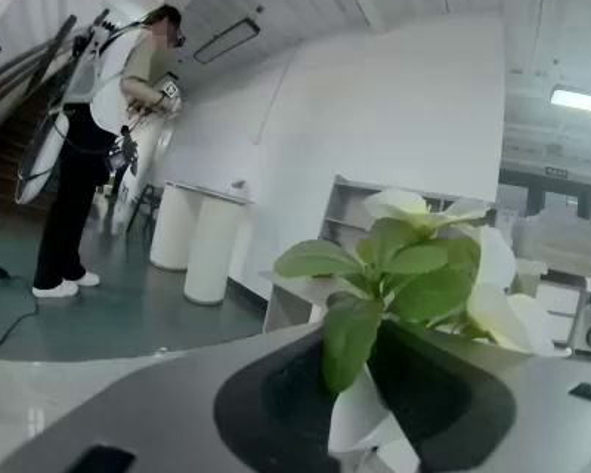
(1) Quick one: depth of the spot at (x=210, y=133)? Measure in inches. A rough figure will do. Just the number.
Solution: 109
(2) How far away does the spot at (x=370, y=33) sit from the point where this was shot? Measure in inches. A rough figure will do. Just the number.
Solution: 55
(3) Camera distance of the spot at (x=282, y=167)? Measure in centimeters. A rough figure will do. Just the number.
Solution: 176
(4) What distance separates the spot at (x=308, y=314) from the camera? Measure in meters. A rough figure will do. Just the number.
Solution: 1.21
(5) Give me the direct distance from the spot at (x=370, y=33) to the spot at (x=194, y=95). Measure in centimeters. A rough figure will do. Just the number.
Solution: 347
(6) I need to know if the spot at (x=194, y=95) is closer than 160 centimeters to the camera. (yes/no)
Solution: no
